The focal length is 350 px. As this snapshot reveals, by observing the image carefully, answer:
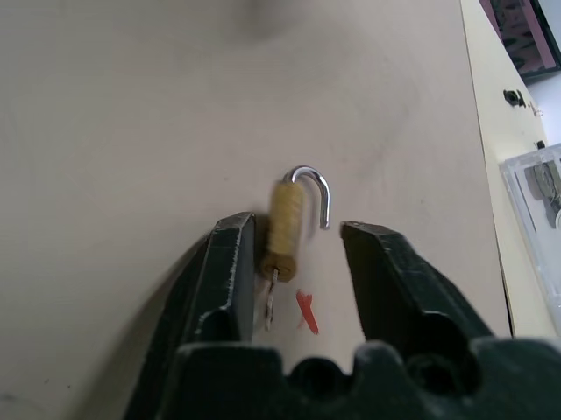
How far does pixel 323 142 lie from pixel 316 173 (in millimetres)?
24

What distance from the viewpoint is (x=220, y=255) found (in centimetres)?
7.7

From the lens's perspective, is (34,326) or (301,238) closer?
(34,326)

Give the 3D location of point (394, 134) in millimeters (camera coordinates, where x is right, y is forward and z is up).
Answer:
(70, 208, 46)

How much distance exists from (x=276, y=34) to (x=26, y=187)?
0.400 feet

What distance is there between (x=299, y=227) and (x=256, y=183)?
21 mm

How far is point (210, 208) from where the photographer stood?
106 mm

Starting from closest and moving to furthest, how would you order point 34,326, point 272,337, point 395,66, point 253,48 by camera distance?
point 34,326, point 272,337, point 253,48, point 395,66

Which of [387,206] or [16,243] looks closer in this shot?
[16,243]

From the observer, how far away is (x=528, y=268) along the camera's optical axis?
0.358 m

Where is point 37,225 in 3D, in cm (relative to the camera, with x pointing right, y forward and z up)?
(-5.4, 7.7, -0.4)

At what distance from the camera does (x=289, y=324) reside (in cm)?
11.2

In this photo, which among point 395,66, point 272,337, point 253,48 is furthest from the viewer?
point 395,66

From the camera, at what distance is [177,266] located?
9.4cm

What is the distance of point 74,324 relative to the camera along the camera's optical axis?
76 millimetres

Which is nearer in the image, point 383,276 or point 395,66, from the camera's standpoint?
point 383,276

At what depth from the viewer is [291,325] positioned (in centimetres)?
11.3

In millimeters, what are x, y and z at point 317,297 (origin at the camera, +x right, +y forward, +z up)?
(14, 125, -32)

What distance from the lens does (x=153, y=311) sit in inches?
3.38

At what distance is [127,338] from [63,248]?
26 mm

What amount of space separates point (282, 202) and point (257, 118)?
0.117 feet

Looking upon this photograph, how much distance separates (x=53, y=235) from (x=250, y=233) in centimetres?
4.8

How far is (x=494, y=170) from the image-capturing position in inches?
14.69
